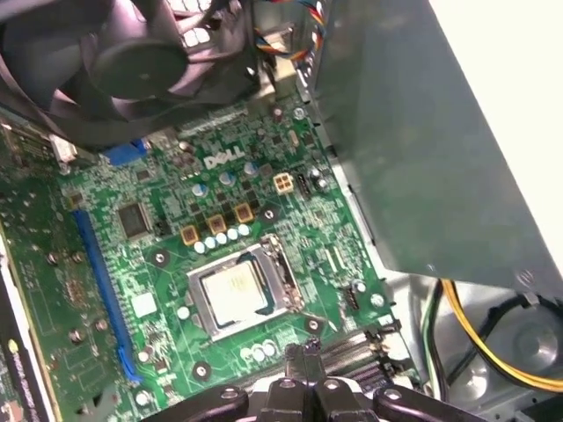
Operator: Find the distance between point (x=28, y=255) and the camera. Measure in m.
Robot: About 0.161 meters.
Operator: closer to camera: the green circuit board @ (x=158, y=263) or point (x=32, y=360)?
Robot: Point (x=32, y=360).
Operator: For this image, determine the depth of the cpu @ (x=235, y=292). Measure in m.
Robot: About 0.214 meters.
Operator: Which is the far one, point (x=348, y=340) or point (x=43, y=393)?
Robot: Point (x=348, y=340).
Operator: Is the camera more than 0.49 meters away from point (x=117, y=387)? Answer yes or no.
Robot: No.
Operator: Where along the depth axis is point (x=35, y=114), counting from the camera? Measure in m.
Robot: About 0.134 meters.
Operator: point (x=130, y=169) further than 0.1 meters from cam
Answer yes or no.
Robot: Yes.
